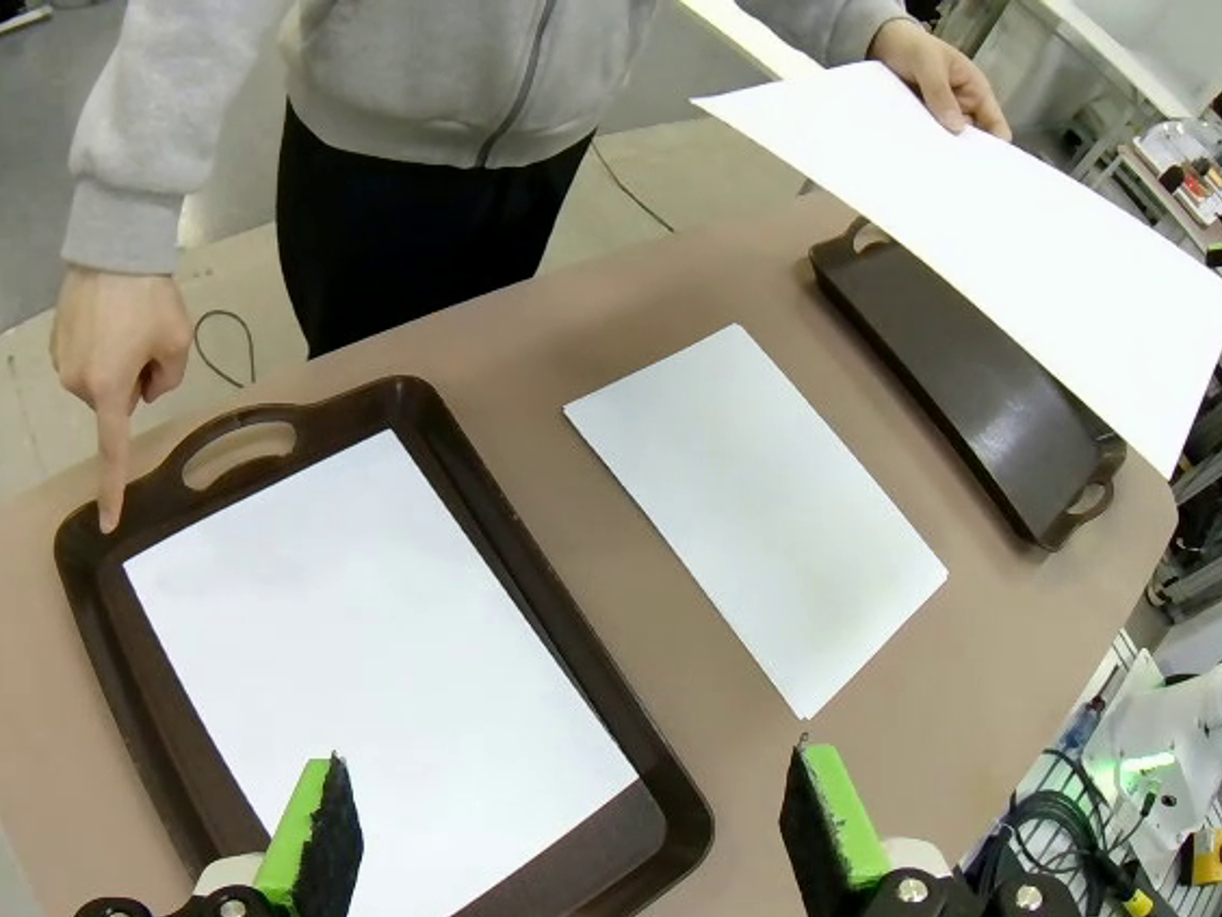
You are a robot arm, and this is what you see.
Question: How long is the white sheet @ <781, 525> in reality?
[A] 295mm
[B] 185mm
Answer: A

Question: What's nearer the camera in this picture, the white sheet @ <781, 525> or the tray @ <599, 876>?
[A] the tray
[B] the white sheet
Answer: A

